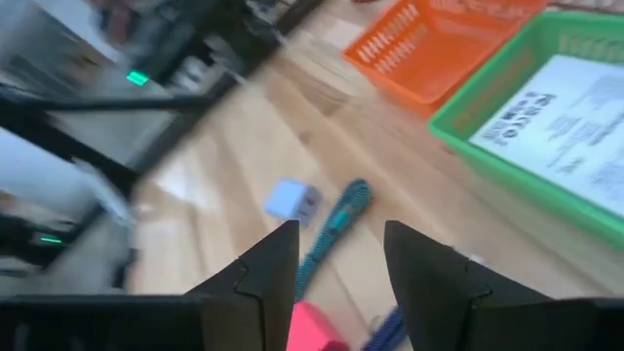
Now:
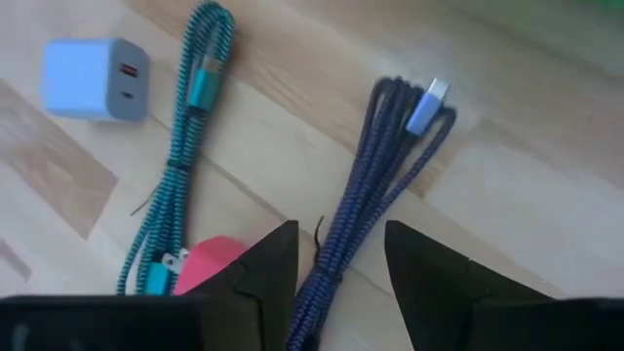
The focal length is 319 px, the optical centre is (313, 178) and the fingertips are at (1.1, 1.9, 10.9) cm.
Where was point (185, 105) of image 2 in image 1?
[329, 226]
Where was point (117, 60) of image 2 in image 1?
[305, 196]
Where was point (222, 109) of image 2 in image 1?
[347, 235]
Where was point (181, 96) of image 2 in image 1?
[328, 220]
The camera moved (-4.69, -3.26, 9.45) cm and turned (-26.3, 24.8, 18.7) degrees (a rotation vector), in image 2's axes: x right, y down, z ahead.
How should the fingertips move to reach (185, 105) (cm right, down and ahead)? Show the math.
In image 1: (329, 226)
Lens distortion: small
Corrected for the turn = (329, 226) rotated by (26.3, -24.8, -18.7) degrees = (173, 91)
Disparity in y = 91 - 105 = -14 px
Pixels from centre = 91 - 178 = -87 px
Depth = (focal length * move down - pixels from centre * move ahead) / disparity = (319 * (-3.26) - (-87) * 9.45) / (-14) = (-1039.94 - (-822.15)) / (-14) = -217.79 / (-14) = 15.6 cm
Right of the camera = (x - centre x) * depth / focal length = (185 - 313) * 15.6 / 319 = -6.3 cm
Down from the camera = (y - centre y) * depth / focal length = (105 - 178) * 15.6 / 319 = -3.6 cm
From the fingertips = (right, down, depth) - fingertips = (-6.3, -3.6, 15.6) - (1.1, 1.9, 10.9) = (-7.4, -5.5, 4.7) cm
Between the fingers? no
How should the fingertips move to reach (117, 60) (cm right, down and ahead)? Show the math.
In image 1: (305, 196)
Lens distortion: small, but the shift is too small to rely on once the turn is undone
Depth ~ 15.9 cm
Right of the camera = (x - centre x) * depth / focal length = (117 - 313) * 15.9 / 319 = -9.8 cm
Down from the camera = (y - centre y) * depth / focal length = (60 - 178) * 15.9 / 319 = -5.9 cm
From the fingertips = (right, down, depth) - fingertips = (-9.8, -5.9, 15.9) - (1.1, 1.9, 10.9) = (-10.9, -7.8, 5.0) cm
Between the fingers? no
